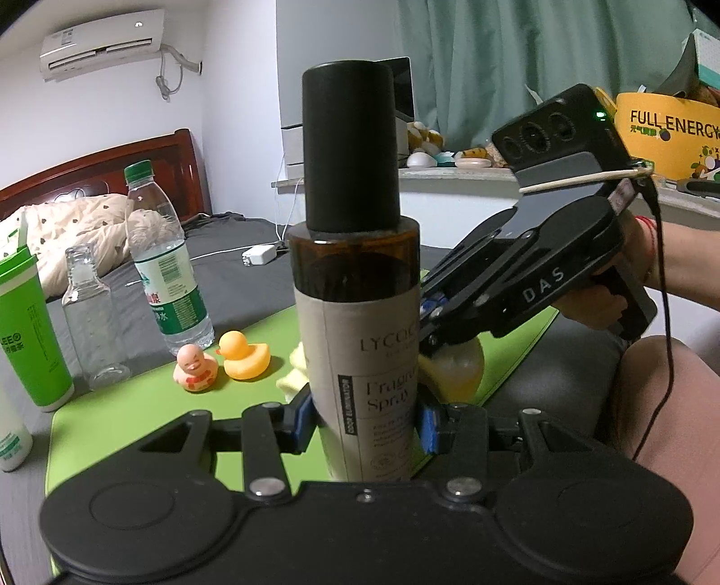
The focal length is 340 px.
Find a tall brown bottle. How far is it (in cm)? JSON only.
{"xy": [356, 252], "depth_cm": 9.1}
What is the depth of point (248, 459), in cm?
6.9
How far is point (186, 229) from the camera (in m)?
1.31
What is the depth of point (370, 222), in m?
0.09
